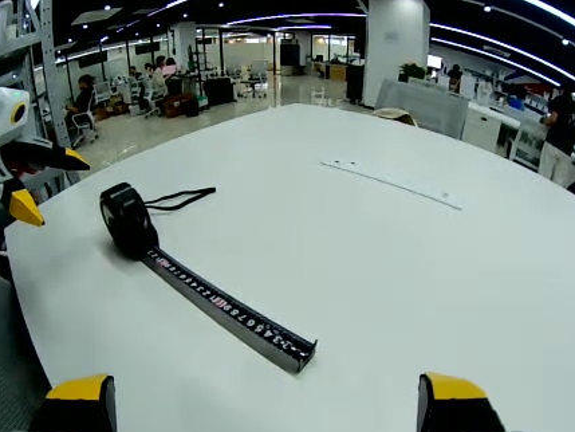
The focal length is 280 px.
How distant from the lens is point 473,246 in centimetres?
35.4

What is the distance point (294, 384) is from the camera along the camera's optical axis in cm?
19.6

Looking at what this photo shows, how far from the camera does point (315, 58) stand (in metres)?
5.818

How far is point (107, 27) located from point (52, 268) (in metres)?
6.906

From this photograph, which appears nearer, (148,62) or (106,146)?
(106,146)

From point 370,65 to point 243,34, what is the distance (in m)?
3.003

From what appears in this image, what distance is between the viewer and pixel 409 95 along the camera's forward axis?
1.135 m

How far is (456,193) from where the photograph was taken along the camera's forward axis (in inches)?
19.41

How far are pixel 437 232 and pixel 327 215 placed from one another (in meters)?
0.168

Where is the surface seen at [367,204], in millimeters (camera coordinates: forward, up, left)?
(437, 19, -127)

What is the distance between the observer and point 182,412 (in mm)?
167

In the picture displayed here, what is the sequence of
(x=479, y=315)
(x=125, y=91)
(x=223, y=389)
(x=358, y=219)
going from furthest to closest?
(x=125, y=91) → (x=358, y=219) → (x=479, y=315) → (x=223, y=389)

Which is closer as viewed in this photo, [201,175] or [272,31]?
[201,175]

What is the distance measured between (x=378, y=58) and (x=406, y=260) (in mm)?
5333

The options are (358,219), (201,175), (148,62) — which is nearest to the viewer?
(358,219)

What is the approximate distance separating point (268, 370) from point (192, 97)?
192.75 inches

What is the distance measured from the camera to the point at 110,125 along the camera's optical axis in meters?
4.314

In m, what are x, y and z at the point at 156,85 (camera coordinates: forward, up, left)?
(4.445, 2.481, 2.349)

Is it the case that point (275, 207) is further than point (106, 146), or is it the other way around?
point (106, 146)

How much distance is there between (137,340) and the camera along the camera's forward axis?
22.0cm

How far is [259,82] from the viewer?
541.7 centimetres

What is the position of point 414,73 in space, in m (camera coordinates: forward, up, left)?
(2.896, 1.763, -1.553)

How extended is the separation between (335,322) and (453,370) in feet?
0.410
